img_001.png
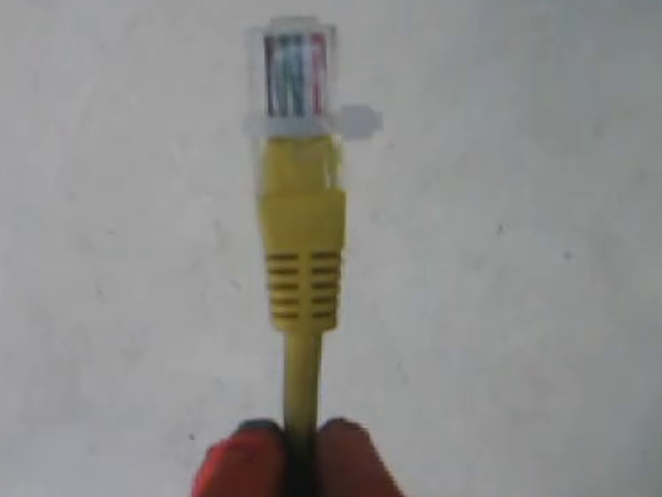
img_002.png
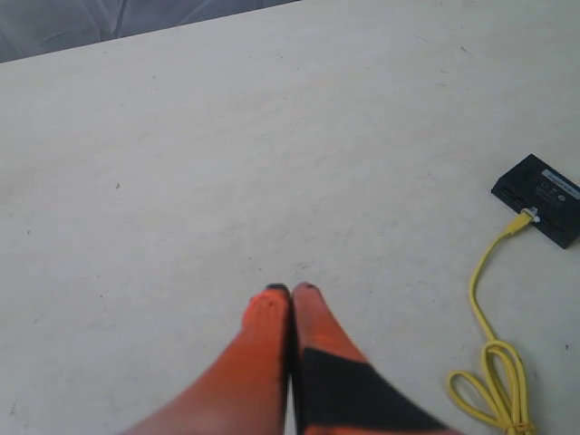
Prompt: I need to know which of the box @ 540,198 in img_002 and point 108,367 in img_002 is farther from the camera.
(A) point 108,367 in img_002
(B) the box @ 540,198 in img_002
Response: (B) the box @ 540,198 in img_002

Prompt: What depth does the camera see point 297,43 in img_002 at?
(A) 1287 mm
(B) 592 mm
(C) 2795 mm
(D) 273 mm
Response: (B) 592 mm

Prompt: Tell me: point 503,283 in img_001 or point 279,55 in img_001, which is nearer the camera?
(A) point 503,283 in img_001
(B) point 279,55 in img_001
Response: (B) point 279,55 in img_001

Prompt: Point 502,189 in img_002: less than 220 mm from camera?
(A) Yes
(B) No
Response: (B) No

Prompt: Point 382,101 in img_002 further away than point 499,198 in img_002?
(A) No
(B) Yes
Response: (B) Yes

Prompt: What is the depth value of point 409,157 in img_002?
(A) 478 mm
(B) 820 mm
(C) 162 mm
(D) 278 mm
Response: (A) 478 mm

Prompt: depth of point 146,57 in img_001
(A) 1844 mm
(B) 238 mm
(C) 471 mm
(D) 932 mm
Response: (B) 238 mm

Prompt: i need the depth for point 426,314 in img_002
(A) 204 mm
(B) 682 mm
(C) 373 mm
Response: (C) 373 mm

